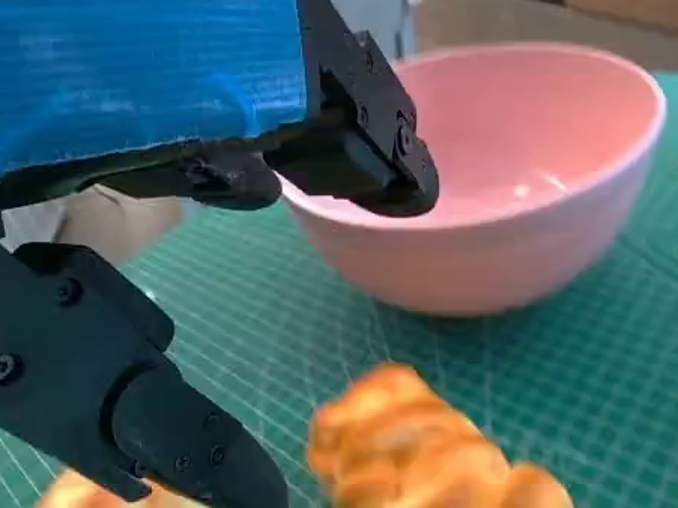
What's the distance from my viewpoint to point [564, 254]? Don't use digits.

twenty-five centimetres

Which is at a greater distance from the camera, point [579, 289] or point [555, 412]?

point [579, 289]

From the camera, how far is point [134, 468]? Don't use digits.

nine centimetres

For this image, determine the depth of point [507, 266]. Don't use digits.

twenty-five centimetres

Need depth of point [373, 448] from the camera. Don't use digits.

twenty-one centimetres

